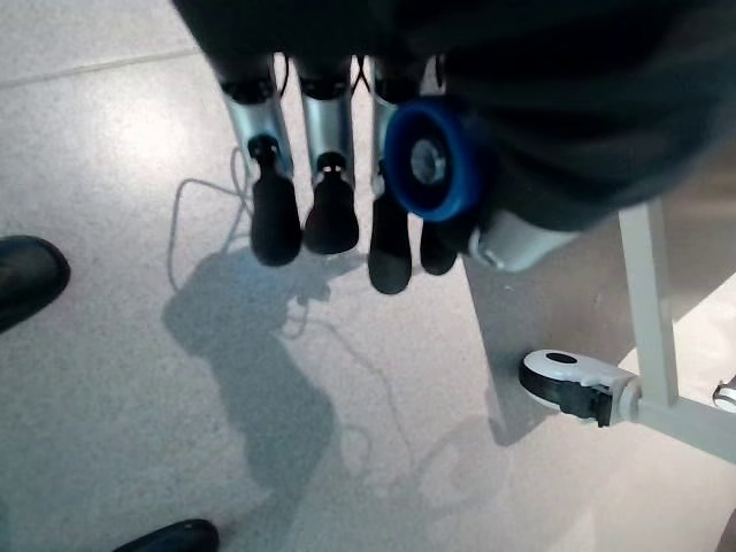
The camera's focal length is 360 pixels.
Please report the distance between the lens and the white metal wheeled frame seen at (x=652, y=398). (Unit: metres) about 0.445 m
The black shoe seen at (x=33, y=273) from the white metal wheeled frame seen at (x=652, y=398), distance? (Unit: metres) about 0.660 m
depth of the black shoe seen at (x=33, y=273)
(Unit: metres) about 0.303 m
